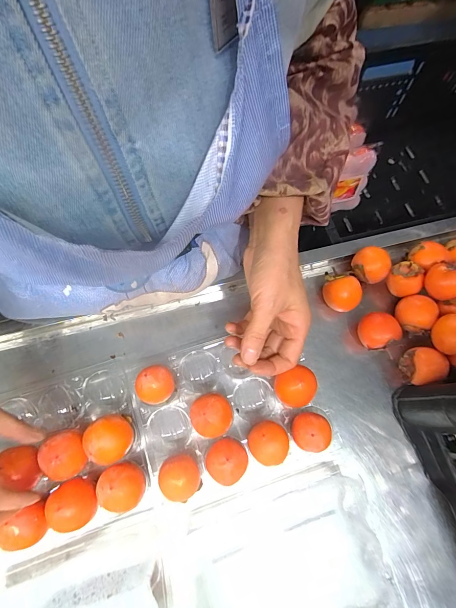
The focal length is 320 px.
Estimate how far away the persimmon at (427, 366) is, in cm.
36.4
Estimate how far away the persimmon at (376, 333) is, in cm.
37.7
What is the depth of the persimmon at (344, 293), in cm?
39.4
